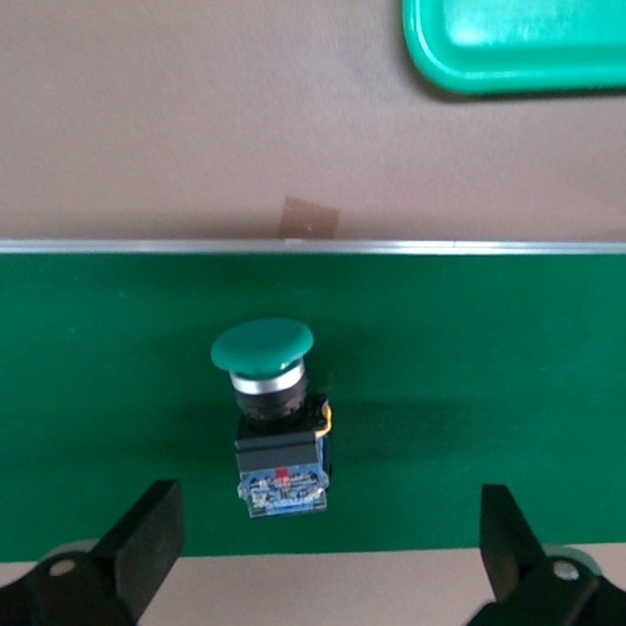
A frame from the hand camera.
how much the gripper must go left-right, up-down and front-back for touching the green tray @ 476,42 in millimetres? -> Right: 63 millimeters, then up: 179 millimeters, then forward: 102 millimeters
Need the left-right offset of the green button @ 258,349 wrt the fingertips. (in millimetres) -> Left: 30 millimeters
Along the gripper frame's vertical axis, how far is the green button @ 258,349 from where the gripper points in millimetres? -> Up: 42 millimeters
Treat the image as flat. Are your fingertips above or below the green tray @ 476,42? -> Below
